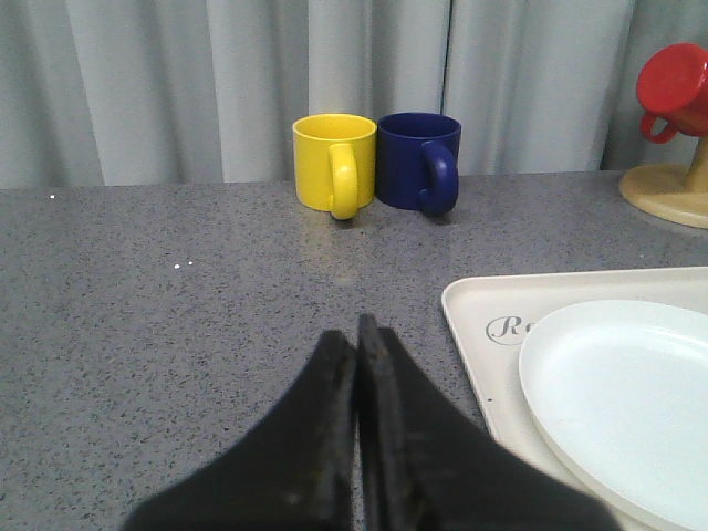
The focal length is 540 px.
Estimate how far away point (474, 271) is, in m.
0.47
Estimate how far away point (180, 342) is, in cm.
39.3
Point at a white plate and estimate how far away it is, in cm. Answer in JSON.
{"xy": [613, 371], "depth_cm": 36.4}
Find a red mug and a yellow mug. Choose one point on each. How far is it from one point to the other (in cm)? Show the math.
Red mug: at (672, 83), depth ~ 49.3 cm
Yellow mug: at (335, 144), depth ~ 53.2 cm
Difference in the image plane ~ 30.8 cm
Depth difference = 53.2 - 49.3 = 3.9 cm
Distance = sqrt(difference in the image plane**2 + depth difference**2) = sqrt(30.8**2 + 3.9**2) = 31.0 cm
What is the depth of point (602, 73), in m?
0.61
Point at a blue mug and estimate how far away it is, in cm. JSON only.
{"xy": [416, 143], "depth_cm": 53.8}
